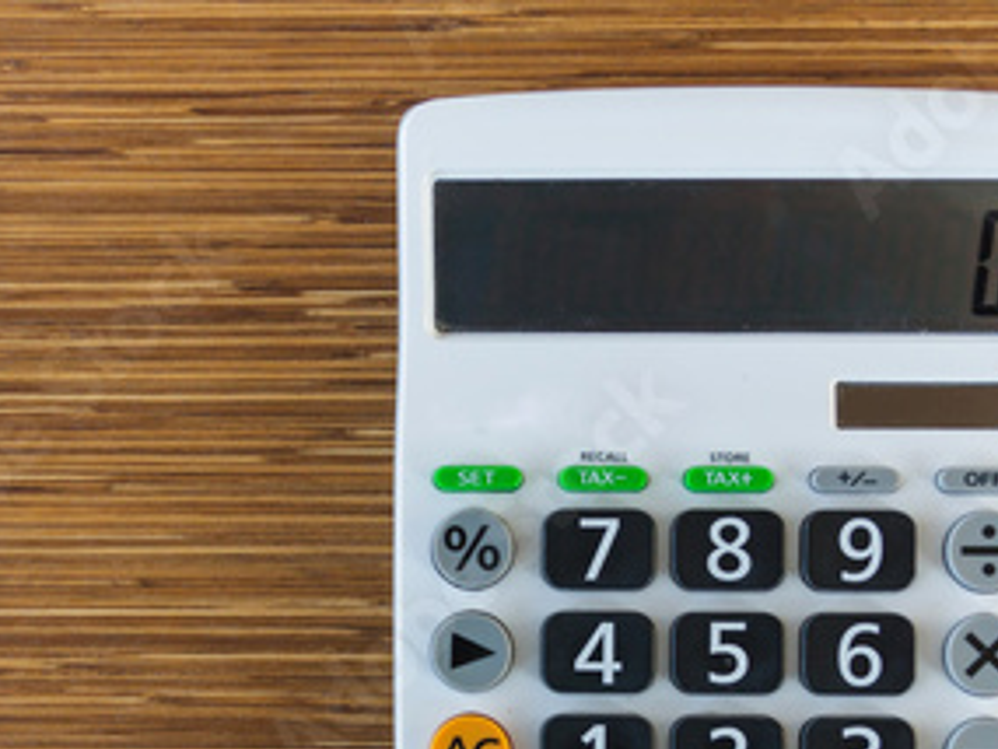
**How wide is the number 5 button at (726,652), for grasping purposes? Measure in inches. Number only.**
0.8

